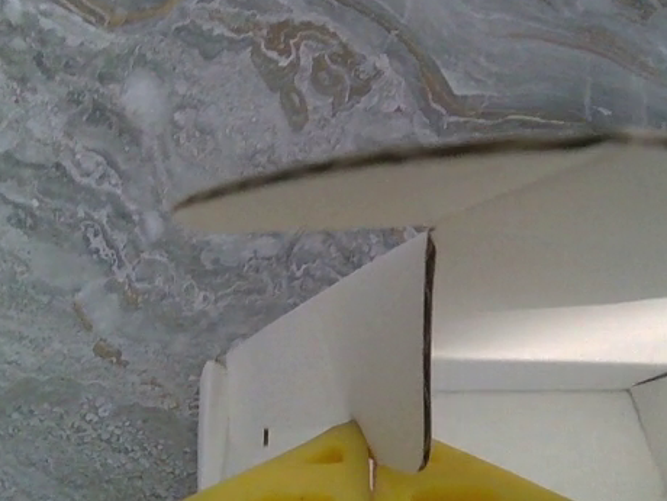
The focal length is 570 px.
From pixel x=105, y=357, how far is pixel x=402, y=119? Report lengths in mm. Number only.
149
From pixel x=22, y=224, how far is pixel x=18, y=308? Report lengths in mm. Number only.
27
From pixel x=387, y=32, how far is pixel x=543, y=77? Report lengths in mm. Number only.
85
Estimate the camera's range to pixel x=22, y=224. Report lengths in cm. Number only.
18.8
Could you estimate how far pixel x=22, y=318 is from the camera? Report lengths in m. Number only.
0.183
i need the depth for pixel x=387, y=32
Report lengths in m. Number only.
0.251
